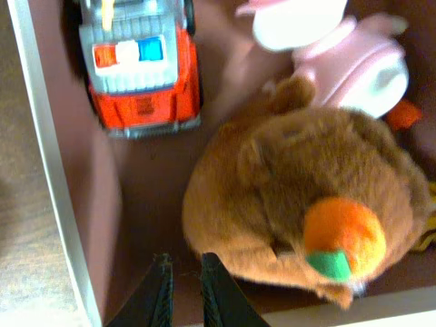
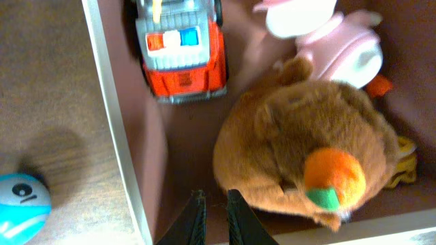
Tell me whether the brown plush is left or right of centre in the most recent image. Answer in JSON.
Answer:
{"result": "right"}
